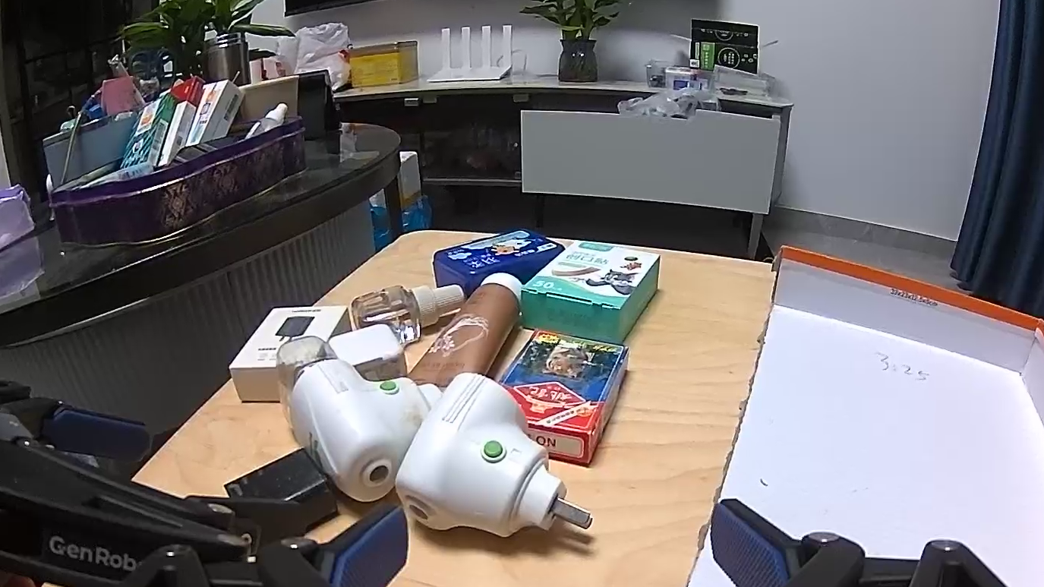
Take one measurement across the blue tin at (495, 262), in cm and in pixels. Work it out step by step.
True span ≈ 9.2 cm
Endpoints: (434, 277), (562, 246)
Span in pixels = sqrt((562 - 434)^2 + (277 - 246)^2) = 132 px
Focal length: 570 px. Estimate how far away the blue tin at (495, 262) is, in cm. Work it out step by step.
Depth = focal length * true span / span in pixels = 570 * 9.2 / 132 = 39.7 cm
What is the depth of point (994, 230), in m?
1.14
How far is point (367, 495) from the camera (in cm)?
19.2
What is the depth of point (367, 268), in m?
0.44
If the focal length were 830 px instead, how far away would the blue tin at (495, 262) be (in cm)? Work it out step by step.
Depth = focal length * true span / span in pixels = 830 * 9.2 / 132 = 57.8 cm
